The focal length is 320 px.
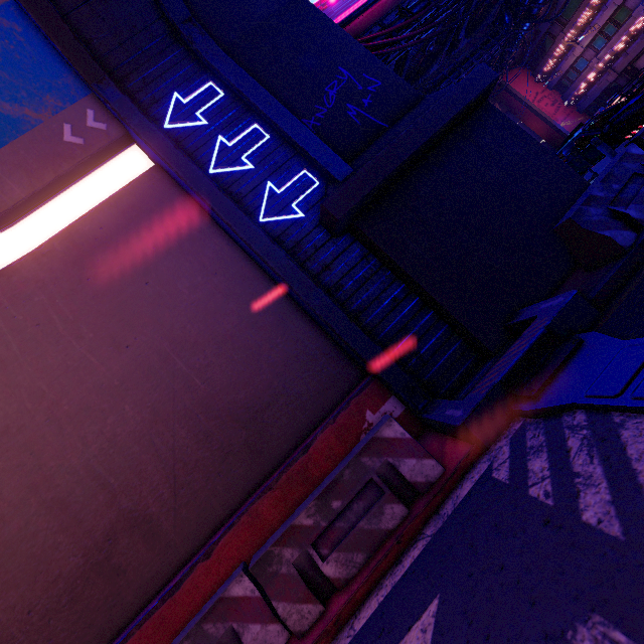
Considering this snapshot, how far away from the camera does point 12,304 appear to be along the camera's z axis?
19.7 feet

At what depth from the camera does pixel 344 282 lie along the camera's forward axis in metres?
5.97

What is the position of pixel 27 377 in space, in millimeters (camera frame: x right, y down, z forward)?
(-5195, 986, 5684)

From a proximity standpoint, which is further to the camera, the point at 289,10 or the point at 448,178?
the point at 289,10

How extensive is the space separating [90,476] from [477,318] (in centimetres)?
705

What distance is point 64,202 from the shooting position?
270 inches

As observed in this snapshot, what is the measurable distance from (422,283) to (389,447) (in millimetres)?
2879

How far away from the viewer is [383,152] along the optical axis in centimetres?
580

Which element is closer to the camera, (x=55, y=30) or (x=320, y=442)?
(x=320, y=442)

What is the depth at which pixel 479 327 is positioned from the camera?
550cm

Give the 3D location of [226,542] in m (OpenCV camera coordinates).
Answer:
(-1.44, 3.34, 4.87)

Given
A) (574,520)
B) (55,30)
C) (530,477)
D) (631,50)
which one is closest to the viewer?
(574,520)

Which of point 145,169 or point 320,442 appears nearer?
point 320,442

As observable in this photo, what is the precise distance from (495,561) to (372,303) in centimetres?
405

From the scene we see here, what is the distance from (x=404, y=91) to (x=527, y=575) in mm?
8221

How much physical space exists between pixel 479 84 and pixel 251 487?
28.2ft

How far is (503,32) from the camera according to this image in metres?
24.3

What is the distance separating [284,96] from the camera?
6824mm

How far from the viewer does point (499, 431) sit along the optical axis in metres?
3.89

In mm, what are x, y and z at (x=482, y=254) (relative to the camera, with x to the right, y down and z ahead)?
(2876, -1217, 5770)

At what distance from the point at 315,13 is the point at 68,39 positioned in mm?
5028

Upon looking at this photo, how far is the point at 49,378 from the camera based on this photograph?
5723mm

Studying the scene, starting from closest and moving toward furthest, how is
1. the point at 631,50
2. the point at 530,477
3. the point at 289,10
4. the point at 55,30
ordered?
1. the point at 530,477
2. the point at 55,30
3. the point at 289,10
4. the point at 631,50
